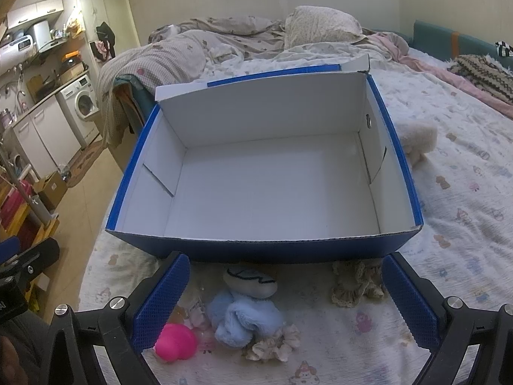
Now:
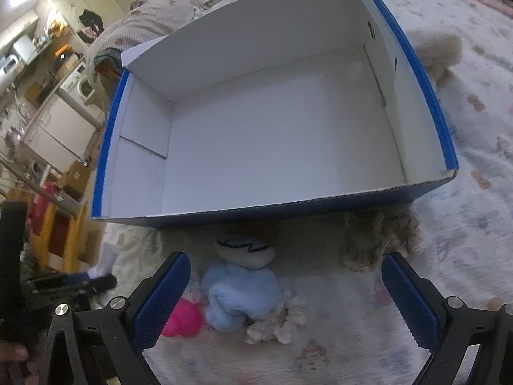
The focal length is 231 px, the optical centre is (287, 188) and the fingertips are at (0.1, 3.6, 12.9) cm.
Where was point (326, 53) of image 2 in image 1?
[327, 134]
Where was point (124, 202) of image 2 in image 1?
[136, 223]
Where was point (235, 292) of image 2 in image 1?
[252, 310]
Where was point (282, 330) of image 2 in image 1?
[280, 351]
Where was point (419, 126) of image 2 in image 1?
[397, 198]
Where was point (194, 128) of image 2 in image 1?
[205, 175]
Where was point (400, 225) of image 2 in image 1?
[377, 272]
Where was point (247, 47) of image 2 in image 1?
[265, 118]
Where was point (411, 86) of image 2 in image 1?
[394, 166]
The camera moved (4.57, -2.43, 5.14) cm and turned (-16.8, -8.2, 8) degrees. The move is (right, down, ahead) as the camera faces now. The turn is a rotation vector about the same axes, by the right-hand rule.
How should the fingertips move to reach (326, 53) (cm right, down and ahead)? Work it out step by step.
Same point in image 1: (327, 134)
Lens distortion: too large to triangulate
Depth ≈ 27.5 cm
Right of the camera ≈ 5.3 cm
Down from the camera ≈ -18.4 cm
From the fingertips = (right, down, depth) − fingertips = (5.3, -18.4, 27.5) − (0.1, 3.6, 12.9) = (5.2, -22.0, 14.6) cm
Between the fingers? no
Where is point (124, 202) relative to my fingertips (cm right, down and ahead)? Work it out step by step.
Same point in image 1: (136, 223)
Lens distortion: too large to triangulate
Depth ≈ 23.7 cm
Right of the camera ≈ -20.4 cm
Down from the camera ≈ 1.8 cm
From the fingertips = (right, down, depth) − fingertips = (-20.4, 1.8, 23.7) − (0.1, 3.6, 12.9) = (-20.5, -1.8, 10.8) cm
Between the fingers? no
